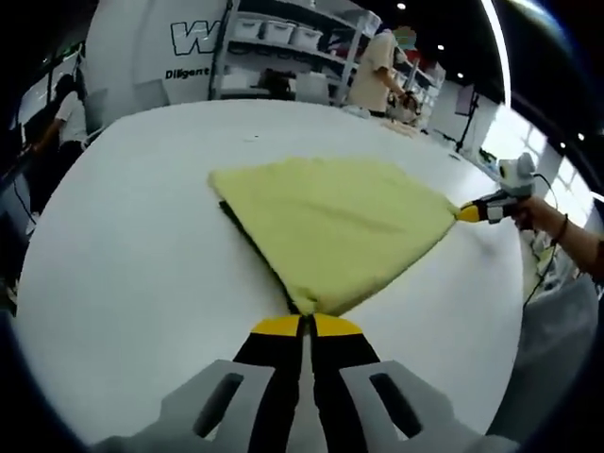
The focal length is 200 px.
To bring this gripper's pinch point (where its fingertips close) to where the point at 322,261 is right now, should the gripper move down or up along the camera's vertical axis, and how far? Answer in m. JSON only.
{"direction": "up", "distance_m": 0.022}

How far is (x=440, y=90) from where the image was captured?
3130 mm

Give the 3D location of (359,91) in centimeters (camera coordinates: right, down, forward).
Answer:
(37.3, -96.1, 115.4)

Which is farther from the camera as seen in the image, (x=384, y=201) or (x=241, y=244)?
(x=384, y=201)

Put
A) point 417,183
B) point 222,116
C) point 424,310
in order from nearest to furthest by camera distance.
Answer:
point 424,310 → point 417,183 → point 222,116

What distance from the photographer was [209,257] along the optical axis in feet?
0.499

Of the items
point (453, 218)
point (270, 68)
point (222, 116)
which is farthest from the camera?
point (270, 68)

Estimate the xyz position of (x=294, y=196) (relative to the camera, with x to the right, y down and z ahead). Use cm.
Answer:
(-1.3, -3.3, 22.5)

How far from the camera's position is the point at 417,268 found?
18.9 cm

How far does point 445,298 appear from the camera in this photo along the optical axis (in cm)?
16.3

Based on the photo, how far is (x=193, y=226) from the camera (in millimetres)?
172

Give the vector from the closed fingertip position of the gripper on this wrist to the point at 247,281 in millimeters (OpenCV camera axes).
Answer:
(-42, -8, 20)

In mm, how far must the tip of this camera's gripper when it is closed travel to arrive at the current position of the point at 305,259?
41

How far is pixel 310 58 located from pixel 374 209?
118.29 inches

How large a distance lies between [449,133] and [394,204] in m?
4.898

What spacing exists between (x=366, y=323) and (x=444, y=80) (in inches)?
221.88

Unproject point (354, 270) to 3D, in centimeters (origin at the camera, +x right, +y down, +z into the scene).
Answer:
(4.0, 3.7, 16.0)

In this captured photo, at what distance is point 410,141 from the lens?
2.685ft

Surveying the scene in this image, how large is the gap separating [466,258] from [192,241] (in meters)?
0.346

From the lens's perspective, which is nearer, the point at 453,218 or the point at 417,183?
the point at 453,218

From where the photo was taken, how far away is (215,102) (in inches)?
26.53

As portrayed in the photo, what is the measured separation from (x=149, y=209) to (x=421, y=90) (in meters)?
4.555

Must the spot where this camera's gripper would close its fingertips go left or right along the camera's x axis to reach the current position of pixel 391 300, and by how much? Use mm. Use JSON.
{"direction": "right", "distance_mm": 76}

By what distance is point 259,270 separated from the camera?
15.5 cm

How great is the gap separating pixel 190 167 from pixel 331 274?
0.807 feet

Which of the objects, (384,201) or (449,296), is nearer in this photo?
(449,296)

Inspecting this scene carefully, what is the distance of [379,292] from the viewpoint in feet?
0.523
